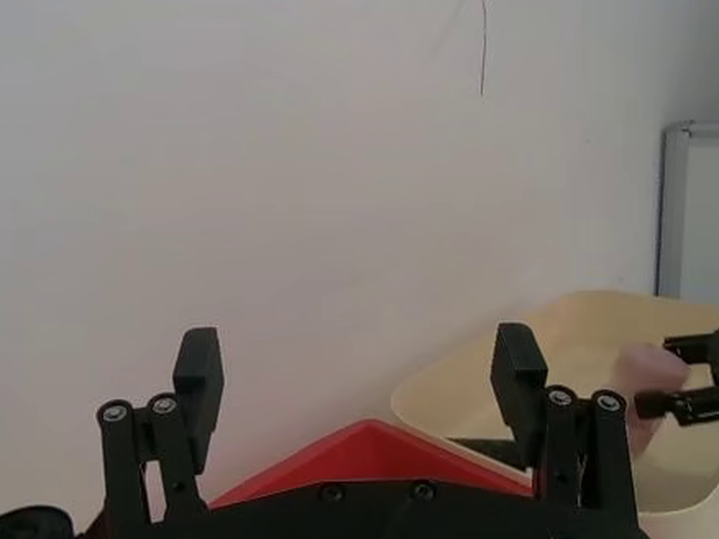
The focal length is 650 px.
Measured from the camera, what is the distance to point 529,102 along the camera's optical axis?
0.714 meters

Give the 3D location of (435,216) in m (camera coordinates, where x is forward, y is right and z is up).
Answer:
(0.636, 0.074, 0.052)

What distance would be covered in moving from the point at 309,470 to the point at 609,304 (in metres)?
0.485

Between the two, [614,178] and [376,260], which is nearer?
[376,260]

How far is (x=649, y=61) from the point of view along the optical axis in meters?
0.901

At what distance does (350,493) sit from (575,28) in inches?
29.37

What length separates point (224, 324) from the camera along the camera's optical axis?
0.479 meters

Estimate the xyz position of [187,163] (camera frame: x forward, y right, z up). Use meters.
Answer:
(0.439, -0.117, 0.072)

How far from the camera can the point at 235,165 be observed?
18.36 inches

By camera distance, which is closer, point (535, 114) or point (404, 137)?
point (404, 137)

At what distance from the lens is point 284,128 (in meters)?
0.492

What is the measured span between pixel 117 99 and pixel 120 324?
143mm

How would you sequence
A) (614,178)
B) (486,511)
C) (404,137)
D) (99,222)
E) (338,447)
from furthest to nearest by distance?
(614,178) → (404,137) → (338,447) → (99,222) → (486,511)

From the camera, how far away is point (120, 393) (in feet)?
1.387

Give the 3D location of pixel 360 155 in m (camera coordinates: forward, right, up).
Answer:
(0.551, 0.001, 0.096)

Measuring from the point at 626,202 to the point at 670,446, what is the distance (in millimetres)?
405

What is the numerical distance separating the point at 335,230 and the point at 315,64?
0.439ft

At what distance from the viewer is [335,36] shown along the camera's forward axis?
0.510 meters

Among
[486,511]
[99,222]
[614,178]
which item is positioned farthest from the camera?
[614,178]

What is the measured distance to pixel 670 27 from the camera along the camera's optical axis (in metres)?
0.936

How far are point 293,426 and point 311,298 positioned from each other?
0.362 feet

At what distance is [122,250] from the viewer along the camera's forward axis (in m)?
0.413
